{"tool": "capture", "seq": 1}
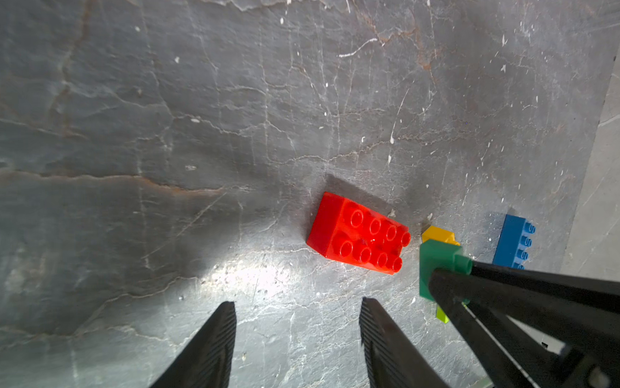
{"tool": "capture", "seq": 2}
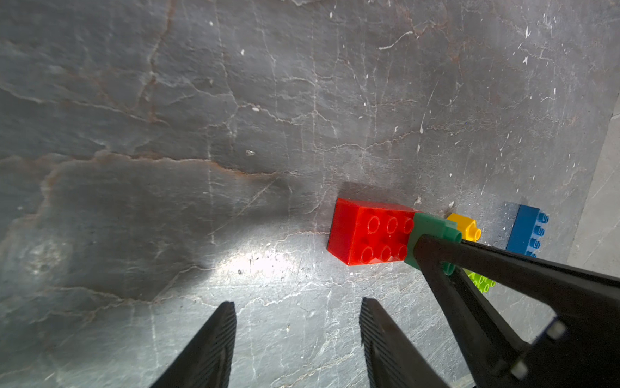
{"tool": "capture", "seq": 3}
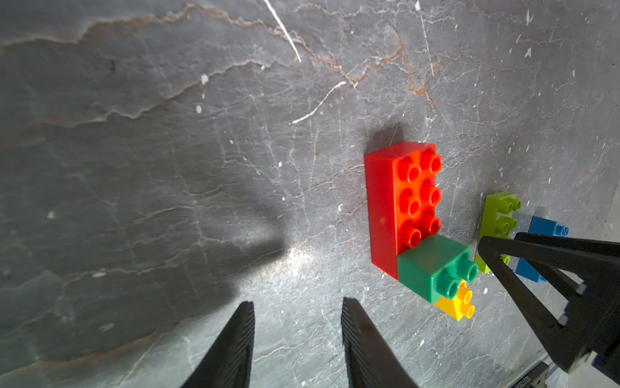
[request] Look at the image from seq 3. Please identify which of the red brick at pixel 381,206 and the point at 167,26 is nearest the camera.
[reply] The point at 167,26.
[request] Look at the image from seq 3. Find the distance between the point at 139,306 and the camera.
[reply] 84 mm.
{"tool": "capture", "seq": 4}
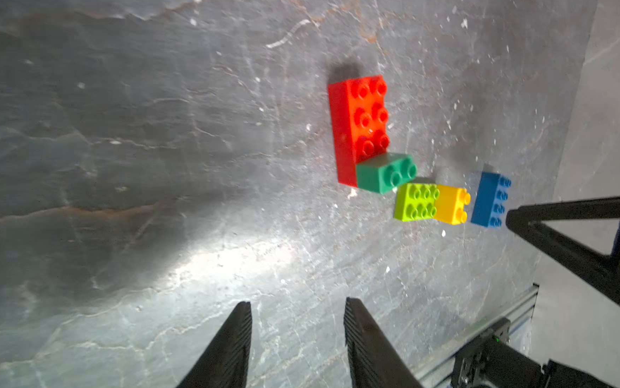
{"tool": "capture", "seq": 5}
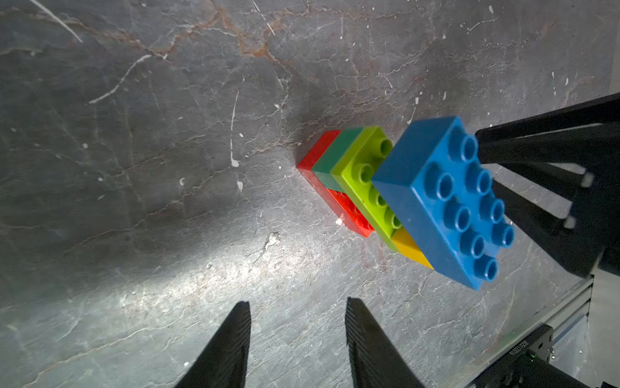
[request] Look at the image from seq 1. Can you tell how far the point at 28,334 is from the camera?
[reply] 79 mm.
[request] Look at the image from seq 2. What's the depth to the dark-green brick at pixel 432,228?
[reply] 148 mm.
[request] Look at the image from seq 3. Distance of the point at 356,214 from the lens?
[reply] 132 mm.
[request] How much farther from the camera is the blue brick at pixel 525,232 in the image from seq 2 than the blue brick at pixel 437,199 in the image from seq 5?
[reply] 231 mm.
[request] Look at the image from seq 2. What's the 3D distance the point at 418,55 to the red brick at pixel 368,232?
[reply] 117 mm.
